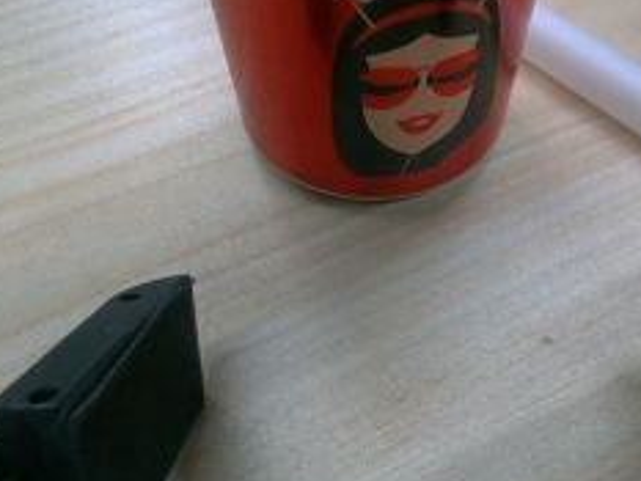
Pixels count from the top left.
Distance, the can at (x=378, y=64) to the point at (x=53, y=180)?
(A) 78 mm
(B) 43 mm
A
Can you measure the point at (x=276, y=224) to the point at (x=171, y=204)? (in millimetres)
22 mm.
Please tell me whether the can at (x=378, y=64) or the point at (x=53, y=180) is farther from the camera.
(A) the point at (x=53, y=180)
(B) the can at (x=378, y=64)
A
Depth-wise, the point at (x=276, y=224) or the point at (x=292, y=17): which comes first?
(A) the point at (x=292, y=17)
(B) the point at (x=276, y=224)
A
